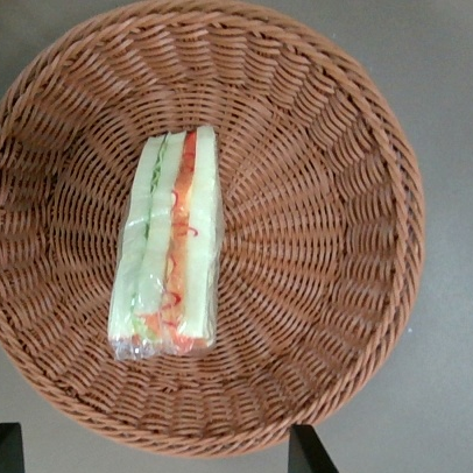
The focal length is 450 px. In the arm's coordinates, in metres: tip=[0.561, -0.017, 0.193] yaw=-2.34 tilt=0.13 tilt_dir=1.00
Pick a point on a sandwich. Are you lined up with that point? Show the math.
Sandwich: pixel (169, 261)
Spot straight below the gripper: (207, 306)
Error right in the image ≈ -0.010 m
Error up in the image ≈ 0.049 m
Image right, in the arm's axes = (cos(yaw), sin(yaw)) = (cos(-2.34), sin(-2.34)) = (-0.696, -0.718)
Image up, in the arm's axes = (-sin(yaw), cos(yaw)) = (0.718, -0.696)
Move = error right × image right + error up × image up = -0.010 × (-0.696, -0.718) + 0.049 × (0.718, -0.696) = (0.042, -0.027) m
Target = tip + move = (0.561, -0.017) + (0.042, -0.027) = (0.603, -0.044) m
Distance to move = √(0.042² + (-0.027)²) = 0.050 m
Lined up (within 0.02 m)? 0.050 ≥ 0.02, so no
